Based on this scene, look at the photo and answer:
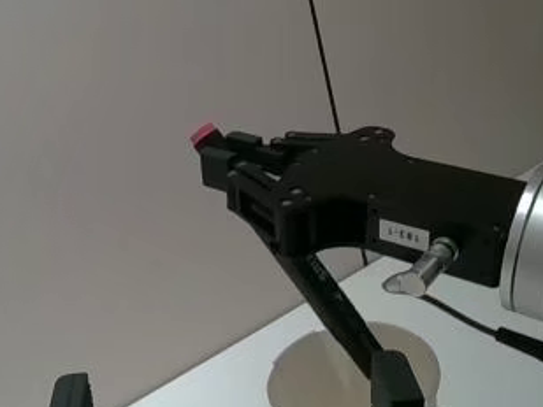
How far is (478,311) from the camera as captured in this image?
1.840 ft

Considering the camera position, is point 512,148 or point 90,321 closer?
point 90,321

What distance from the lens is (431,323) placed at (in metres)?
0.55

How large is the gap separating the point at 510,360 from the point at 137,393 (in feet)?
0.90

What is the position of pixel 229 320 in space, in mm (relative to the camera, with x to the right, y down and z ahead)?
(-36, 96, 582)

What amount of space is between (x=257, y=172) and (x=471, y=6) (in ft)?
1.46

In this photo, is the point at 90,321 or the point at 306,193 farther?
the point at 90,321

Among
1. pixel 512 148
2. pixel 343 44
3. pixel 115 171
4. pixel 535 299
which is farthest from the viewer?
pixel 512 148

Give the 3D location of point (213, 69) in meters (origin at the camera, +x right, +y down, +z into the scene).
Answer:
(-0.044, -0.101, 0.515)

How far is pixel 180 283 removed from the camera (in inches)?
21.49

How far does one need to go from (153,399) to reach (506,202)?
1.157 feet

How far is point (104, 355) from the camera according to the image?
0.52 meters

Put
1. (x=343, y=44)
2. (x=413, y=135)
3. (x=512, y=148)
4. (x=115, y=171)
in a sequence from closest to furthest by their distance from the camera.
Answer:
(x=115, y=171), (x=343, y=44), (x=413, y=135), (x=512, y=148)

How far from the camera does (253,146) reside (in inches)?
12.09

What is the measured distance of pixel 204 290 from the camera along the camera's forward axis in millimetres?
561

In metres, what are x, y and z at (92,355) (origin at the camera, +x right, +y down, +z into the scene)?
(-0.135, 0.114, 0.517)

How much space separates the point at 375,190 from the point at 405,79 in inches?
14.96

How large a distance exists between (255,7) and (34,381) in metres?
0.32

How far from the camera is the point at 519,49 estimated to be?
0.71m

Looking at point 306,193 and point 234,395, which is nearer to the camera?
point 306,193

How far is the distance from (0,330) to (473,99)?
1.574 feet

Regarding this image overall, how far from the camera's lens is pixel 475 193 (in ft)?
0.87

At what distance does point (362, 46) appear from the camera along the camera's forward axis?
592 millimetres
